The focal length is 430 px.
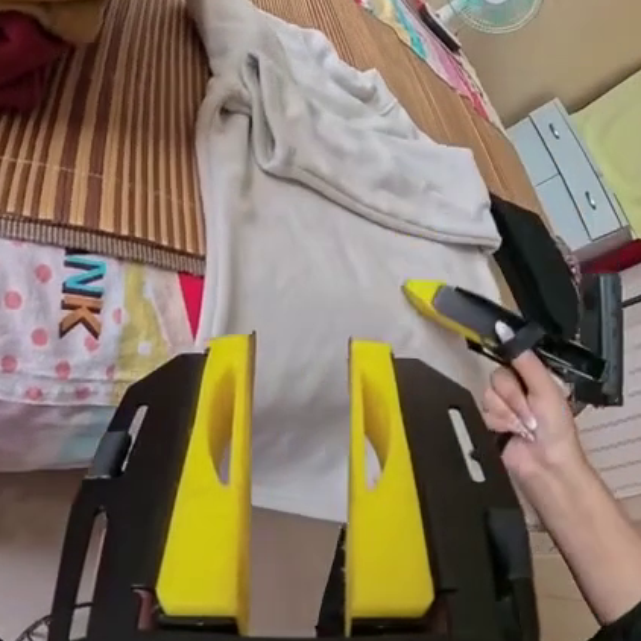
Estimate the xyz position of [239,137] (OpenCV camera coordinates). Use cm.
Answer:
(-9.0, -20.8, 45.9)

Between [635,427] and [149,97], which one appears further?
[635,427]

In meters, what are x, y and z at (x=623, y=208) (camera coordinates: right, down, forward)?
(2.209, -0.842, 2.650)

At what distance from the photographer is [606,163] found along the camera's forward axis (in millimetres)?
2738

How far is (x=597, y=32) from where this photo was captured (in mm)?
2315

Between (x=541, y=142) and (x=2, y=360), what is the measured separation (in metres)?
3.593

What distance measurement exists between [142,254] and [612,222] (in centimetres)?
319.1

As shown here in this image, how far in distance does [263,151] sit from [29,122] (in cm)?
25.4

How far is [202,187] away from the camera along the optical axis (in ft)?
1.348

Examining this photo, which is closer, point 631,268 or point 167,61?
point 167,61

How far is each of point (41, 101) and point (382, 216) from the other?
435 millimetres

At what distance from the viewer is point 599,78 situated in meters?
2.705

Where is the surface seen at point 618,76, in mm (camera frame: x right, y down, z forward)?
(2391, -1987, 2667)

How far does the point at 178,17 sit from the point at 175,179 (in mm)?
306

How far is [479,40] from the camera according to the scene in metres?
2.474

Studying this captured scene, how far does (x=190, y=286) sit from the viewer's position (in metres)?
0.376

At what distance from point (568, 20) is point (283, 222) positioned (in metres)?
3.179

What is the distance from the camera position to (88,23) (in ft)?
0.828

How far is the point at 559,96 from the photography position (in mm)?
2916

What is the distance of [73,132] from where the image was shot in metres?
0.328

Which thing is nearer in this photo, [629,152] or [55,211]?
[55,211]

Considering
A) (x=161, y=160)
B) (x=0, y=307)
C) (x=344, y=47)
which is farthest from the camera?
(x=344, y=47)

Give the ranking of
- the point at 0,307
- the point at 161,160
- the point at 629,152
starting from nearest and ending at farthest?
1. the point at 0,307
2. the point at 161,160
3. the point at 629,152
